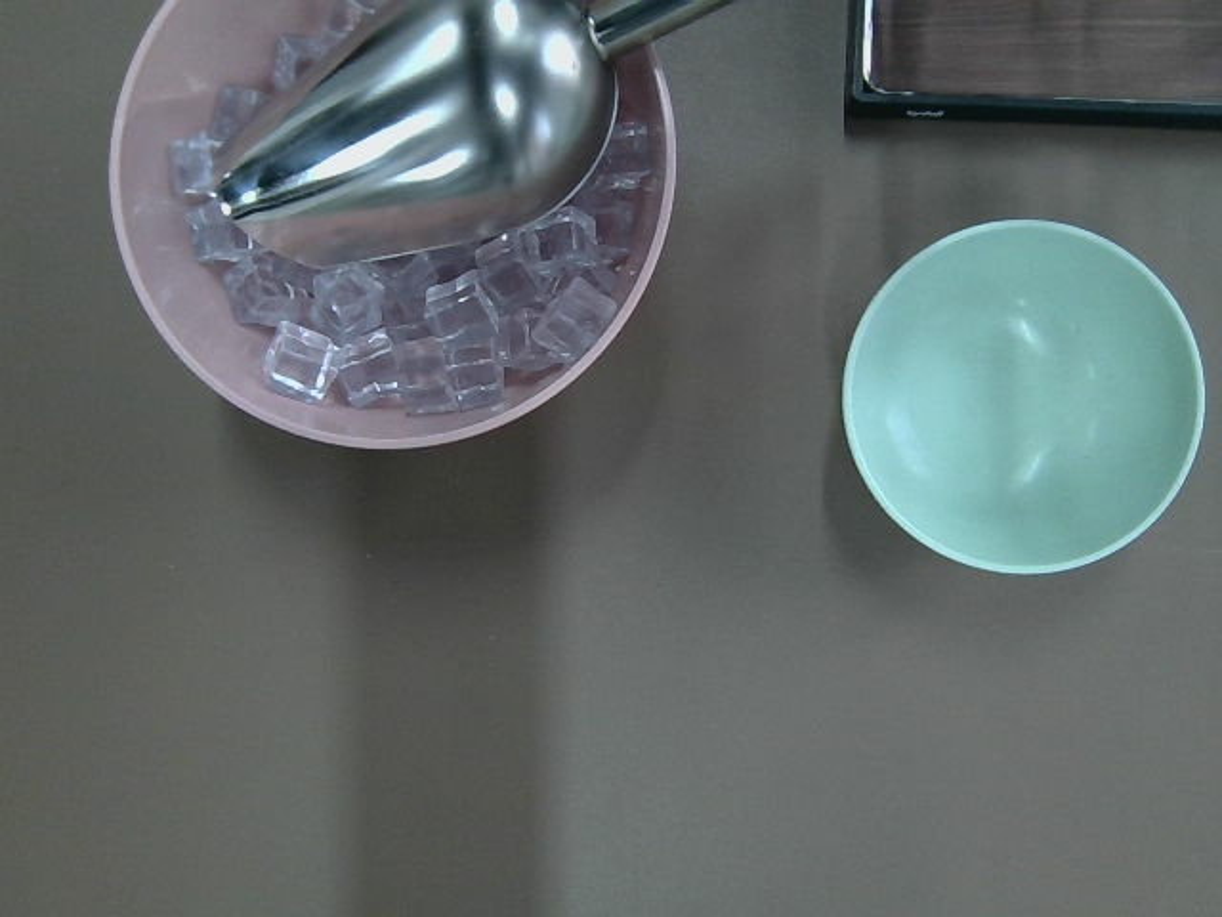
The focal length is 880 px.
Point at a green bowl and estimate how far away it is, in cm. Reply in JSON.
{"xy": [1024, 381], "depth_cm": 38.7}
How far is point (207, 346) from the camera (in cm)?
32.7
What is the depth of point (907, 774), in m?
0.391
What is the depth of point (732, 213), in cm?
40.1
